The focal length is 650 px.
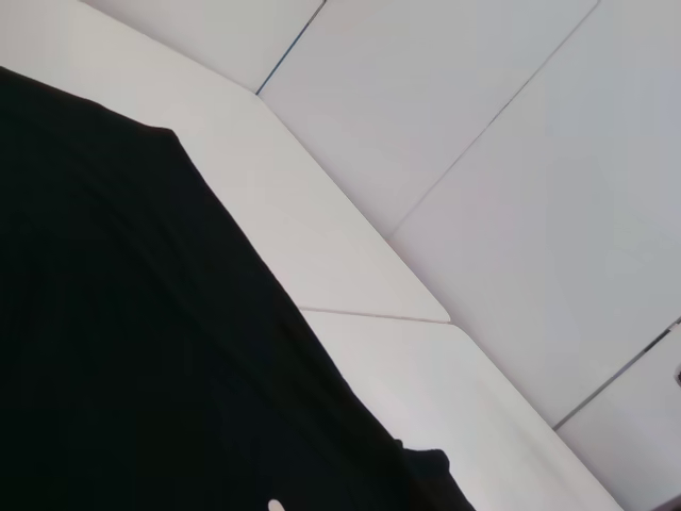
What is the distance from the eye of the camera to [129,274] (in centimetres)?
46.3

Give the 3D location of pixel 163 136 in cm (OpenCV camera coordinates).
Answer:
(-17.9, -13.0, 68.9)

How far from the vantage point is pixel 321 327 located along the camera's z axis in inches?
24.30

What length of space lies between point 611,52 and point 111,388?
73.8 cm

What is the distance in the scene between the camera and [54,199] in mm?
471

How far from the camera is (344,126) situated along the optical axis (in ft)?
3.476

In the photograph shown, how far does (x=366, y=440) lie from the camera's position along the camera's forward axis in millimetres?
493

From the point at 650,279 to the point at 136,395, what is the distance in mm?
647

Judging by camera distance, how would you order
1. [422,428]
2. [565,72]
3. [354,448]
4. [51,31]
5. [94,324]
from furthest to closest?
[565,72]
[51,31]
[422,428]
[354,448]
[94,324]

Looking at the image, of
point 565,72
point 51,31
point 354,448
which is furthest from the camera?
point 565,72

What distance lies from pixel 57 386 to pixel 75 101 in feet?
1.177

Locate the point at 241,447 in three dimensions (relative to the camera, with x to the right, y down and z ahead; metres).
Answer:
(-0.057, 0.117, 0.405)

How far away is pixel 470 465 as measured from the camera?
0.605 meters

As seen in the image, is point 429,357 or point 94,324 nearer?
point 94,324

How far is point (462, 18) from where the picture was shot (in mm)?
944

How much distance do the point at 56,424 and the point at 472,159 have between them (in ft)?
2.385

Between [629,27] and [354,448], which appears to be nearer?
[354,448]

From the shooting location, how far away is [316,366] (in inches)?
21.30

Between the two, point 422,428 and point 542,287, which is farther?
point 542,287

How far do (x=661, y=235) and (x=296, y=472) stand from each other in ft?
1.891

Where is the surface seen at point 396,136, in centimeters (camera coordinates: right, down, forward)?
(9.8, -19.0, 100.3)

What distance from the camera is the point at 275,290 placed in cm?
59.9

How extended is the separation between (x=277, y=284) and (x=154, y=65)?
441mm
